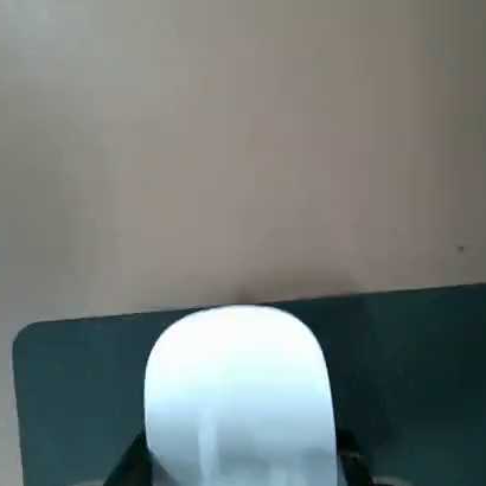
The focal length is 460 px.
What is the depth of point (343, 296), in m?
0.167
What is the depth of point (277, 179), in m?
0.171
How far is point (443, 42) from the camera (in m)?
0.166
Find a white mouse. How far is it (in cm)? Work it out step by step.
Pixel: (238, 402)
Edges: (150, 452), (334, 429)
Apparent span = √((334 − 150)² + (452 − 429)²) = 185 px
True span ≈ 5.7 cm
Distance = focal length × true span / apparent span = 460 × 5.7 / 185 = 14.2 cm
